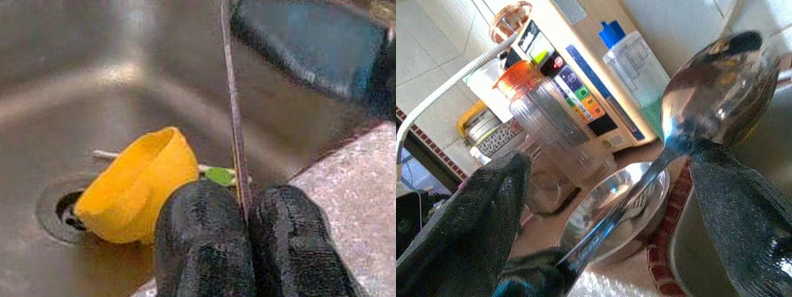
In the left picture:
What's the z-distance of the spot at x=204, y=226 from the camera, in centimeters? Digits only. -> 8.5
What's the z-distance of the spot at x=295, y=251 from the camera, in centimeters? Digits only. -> 7.2
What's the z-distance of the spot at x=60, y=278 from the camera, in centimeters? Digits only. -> 38.6
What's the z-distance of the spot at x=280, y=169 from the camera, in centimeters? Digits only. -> 52.0
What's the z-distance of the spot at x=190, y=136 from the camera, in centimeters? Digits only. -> 55.2
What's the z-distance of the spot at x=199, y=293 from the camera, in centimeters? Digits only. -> 6.4
